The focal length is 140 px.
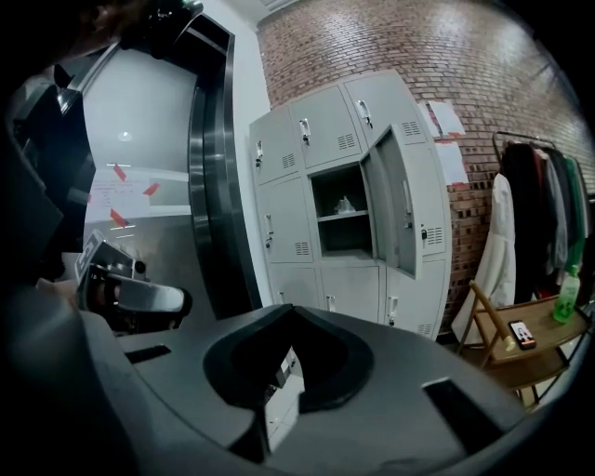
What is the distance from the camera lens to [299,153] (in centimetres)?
63.4

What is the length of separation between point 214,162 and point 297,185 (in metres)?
0.491

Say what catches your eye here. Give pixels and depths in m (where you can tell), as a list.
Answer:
- brick wall (417, 46)
- wooden chair (548, 327)
- phone (521, 333)
- green bottle (565, 298)
- locker (287, 185): 0.688 m

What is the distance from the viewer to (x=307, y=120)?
23.17 inches

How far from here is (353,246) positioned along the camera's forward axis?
2.880ft

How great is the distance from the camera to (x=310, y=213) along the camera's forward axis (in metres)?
0.651

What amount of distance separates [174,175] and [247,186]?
41.8 cm

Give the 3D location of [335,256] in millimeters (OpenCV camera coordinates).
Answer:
(216, 110, 742)

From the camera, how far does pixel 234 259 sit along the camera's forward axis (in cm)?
67.9

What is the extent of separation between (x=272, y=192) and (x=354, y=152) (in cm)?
44.7

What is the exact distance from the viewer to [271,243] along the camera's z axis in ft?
2.547

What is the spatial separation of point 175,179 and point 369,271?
1063 mm

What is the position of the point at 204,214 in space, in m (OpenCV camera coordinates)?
(-0.523, -0.126, 0.726)

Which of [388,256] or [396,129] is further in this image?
[388,256]

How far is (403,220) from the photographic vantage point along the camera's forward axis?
1.129 ft

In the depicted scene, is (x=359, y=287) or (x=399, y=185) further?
(x=359, y=287)

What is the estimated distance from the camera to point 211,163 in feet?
2.240

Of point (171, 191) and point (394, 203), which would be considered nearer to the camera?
point (394, 203)
